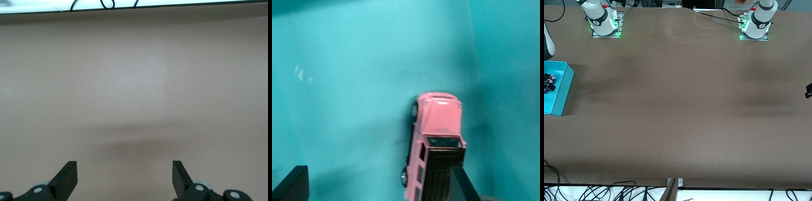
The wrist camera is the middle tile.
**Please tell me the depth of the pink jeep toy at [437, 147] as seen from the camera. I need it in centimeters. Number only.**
22.0

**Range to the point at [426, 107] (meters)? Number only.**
0.225

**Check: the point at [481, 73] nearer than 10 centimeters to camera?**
No

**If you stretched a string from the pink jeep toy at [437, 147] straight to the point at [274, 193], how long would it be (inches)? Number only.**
5.4

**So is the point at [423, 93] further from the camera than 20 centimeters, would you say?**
Yes

